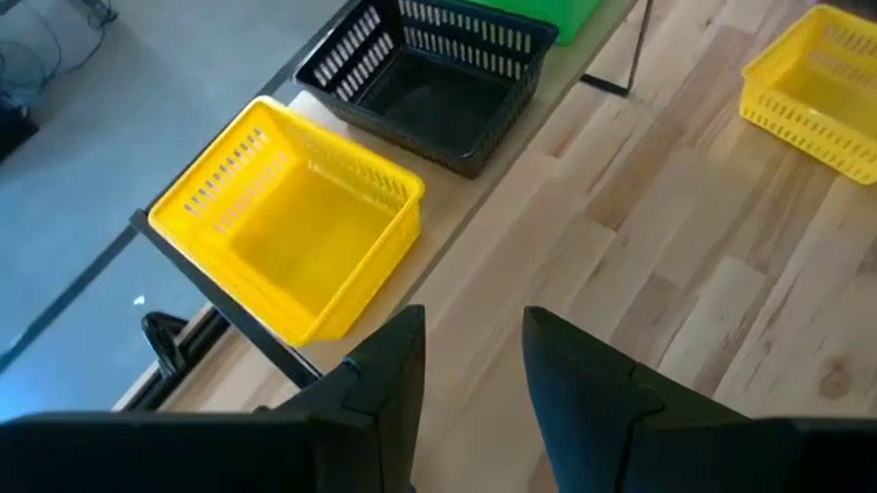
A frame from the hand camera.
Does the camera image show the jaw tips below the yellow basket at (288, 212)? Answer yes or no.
yes
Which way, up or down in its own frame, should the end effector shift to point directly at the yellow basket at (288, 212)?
down
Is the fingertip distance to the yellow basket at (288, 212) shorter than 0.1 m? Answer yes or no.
no
